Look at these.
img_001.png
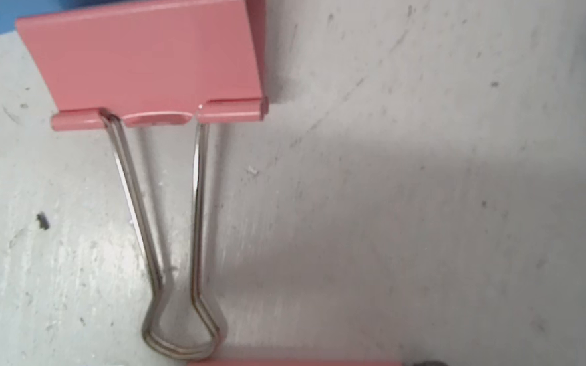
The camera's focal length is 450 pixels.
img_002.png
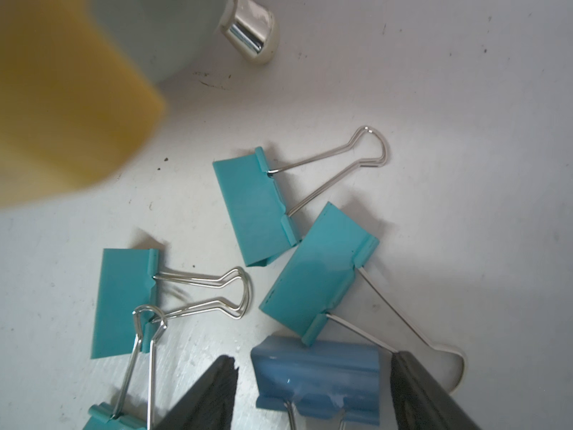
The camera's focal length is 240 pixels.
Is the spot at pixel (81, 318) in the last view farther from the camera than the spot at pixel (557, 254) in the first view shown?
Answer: Yes.
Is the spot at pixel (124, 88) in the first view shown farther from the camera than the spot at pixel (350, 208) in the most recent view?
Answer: No.
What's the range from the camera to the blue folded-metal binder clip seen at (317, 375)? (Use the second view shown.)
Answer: Approximately 0.085m.
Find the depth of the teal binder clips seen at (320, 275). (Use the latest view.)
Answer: Approximately 0.094m.
